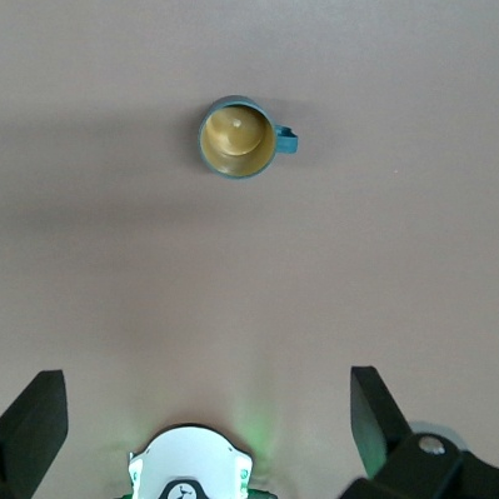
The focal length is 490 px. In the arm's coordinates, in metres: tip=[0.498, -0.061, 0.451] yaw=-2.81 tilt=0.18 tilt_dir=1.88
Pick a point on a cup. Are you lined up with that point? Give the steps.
Cup: pixel (241, 139)
Spot straight below the gripper: (228, 143)
Gap right in the image: about 0.015 m
Gap up in the image: about 0.004 m
Image right, in the arm's axes = (cos(yaw), sin(yaw)) = (cos(-2.81), sin(-2.81)) = (-0.946, -0.326)
Image up, in the arm's axes = (-sin(yaw), cos(yaw)) = (0.326, -0.946)
Move = gap right * image right + gap up * image up = 0.015 * (-0.946, -0.326) + 0.004 * (0.326, -0.946) = (-0.013, -0.009) m
Target = tip + move = (0.498, -0.061) + (-0.013, -0.009) = (0.485, -0.070) m
Length of the move = sqrt((-0.013)^2 + (-0.009)^2) = 0.016 m
Lined up (within 0.02 m)? 0.016 < 0.02, so yes
